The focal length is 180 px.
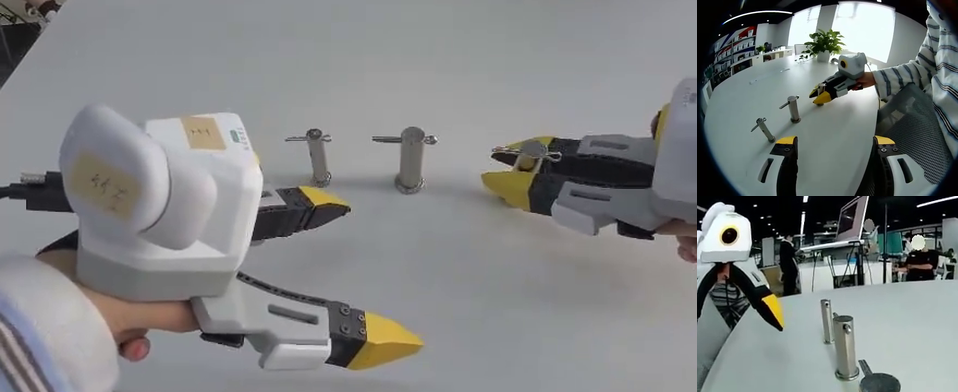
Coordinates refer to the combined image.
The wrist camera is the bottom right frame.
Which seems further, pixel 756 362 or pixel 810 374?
pixel 756 362

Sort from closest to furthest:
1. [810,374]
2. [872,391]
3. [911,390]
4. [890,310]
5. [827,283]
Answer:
[872,391] → [911,390] → [810,374] → [890,310] → [827,283]

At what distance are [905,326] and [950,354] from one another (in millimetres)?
107

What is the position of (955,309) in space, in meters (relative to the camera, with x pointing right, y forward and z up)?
(0.296, 0.334, -0.027)

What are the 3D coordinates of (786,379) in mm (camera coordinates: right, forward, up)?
(-50, 178, -91)

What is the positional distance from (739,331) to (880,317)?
29.2 centimetres

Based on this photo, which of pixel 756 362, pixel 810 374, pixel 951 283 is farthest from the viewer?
pixel 951 283

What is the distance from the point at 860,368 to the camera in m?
0.180

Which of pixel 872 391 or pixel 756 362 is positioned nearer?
pixel 872 391

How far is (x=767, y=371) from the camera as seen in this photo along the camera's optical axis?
0.641ft

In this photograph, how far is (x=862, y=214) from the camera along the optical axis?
2.269ft

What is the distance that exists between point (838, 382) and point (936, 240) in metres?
6.329

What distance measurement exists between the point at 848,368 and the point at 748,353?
0.168 m

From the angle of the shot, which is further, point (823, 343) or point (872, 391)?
point (823, 343)

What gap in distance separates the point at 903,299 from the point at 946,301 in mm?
124

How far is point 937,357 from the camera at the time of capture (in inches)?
6.87

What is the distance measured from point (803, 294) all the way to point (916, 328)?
42.1 cm

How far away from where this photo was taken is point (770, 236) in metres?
5.316

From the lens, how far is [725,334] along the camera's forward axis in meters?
0.331

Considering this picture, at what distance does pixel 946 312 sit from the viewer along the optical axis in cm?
31.9

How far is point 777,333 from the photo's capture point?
0.304 m

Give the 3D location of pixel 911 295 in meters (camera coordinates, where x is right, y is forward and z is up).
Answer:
(0.246, 0.482, 0.001)

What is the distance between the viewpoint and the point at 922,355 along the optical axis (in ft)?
0.605
